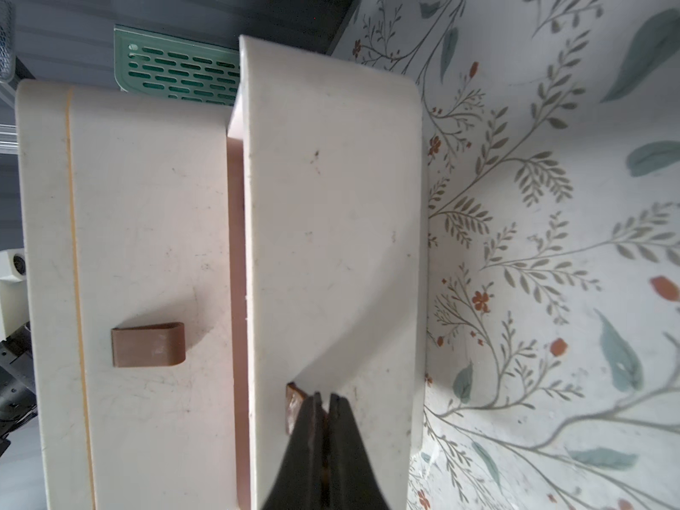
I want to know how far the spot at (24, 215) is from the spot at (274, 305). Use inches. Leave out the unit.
5.6

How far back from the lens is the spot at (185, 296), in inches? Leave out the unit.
6.5

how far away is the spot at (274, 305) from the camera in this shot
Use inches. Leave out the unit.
3.8

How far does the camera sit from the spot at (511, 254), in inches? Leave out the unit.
6.8

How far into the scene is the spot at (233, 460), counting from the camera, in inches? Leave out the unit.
7.2

